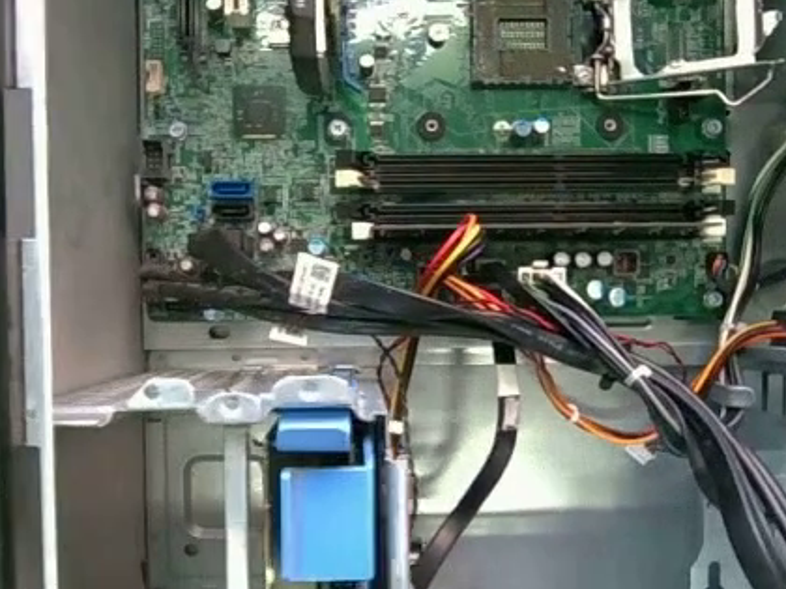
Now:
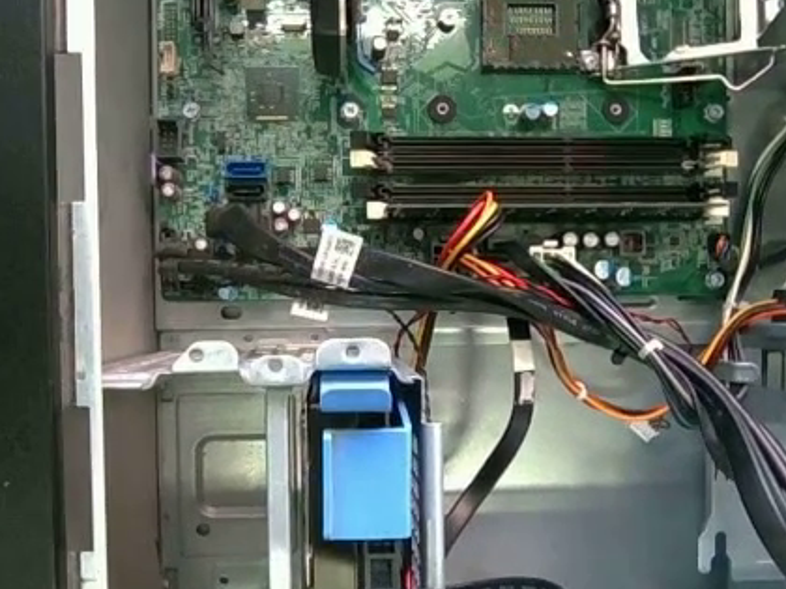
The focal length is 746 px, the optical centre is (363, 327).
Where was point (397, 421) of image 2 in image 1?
[359, 459]
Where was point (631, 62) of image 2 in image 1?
[625, 77]
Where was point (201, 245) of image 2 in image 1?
[186, 266]
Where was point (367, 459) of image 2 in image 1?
[328, 498]
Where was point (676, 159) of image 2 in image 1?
[672, 176]
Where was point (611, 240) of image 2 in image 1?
[603, 259]
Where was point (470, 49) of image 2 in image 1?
[460, 65]
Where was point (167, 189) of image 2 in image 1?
[152, 210]
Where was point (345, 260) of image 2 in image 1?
[321, 286]
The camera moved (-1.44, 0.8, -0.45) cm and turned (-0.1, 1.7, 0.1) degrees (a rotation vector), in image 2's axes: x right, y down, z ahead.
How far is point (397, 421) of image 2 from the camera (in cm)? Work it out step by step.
In image 1: (359, 459)
Lens distortion: small
Corrected for the turn = (359, 459) rotated by (0.1, -1.7, -0.1) degrees = (337, 458)
Shift in x = 337 - 397 = -60 px
Pixels from centre = 337 - 363 = -26 px
Depth = (focal length × move right - pixels from centre × move ahead) / shift = (746 × (-1.44) - (-26) × (-0.45)) / (-60) = (-1074.24 - 11.7) / (-60) = -1085.94 / (-60) = 18.1 cm
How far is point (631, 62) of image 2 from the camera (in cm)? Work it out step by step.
In image 1: (625, 77)
Lens distortion: small
Corrected for the turn = (625, 77) rotated by (0.1, -1.7, -0.1) degrees = (600, 78)
Shift in x = 600 - 631 = -31 px
Pixels from centre = 600 - 363 = 237 px
Depth = (focal length × move right - pixels from centre × move ahead) / shift = (746 × (-1.44) - 237 × (-0.45)) / (-31) = (-1074.24 - (-106.65)) / (-31) = -967.59 / (-31) = 31.2 cm
